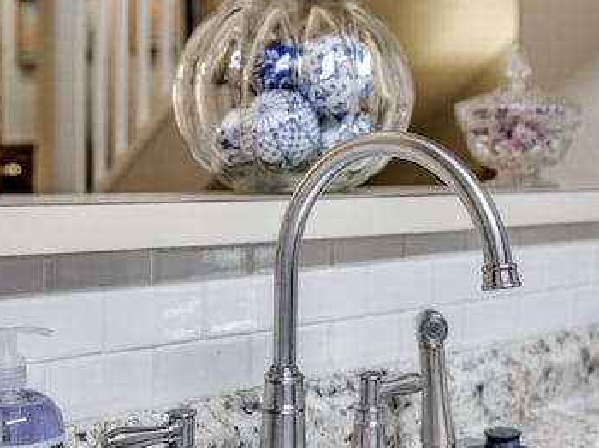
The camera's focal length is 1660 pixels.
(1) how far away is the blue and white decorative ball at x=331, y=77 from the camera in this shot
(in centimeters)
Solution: 175.3
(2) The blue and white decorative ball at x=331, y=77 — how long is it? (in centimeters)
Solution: 8.7
